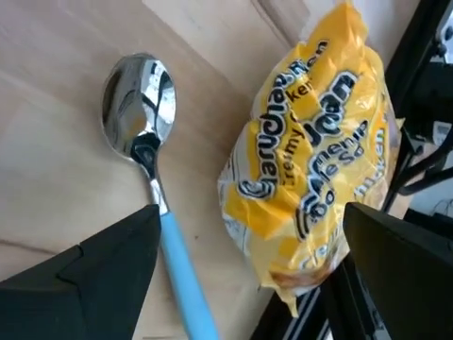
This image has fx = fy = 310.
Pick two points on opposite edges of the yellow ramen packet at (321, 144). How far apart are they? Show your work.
True size ≈ 11.3 cm
Opposite edges: (243, 253), (381, 62)
Apparent size = √((381 - 243)² + (253 - 62)²) = 236 px
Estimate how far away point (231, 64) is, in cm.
14.1
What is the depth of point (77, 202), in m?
0.115
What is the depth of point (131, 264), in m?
0.083
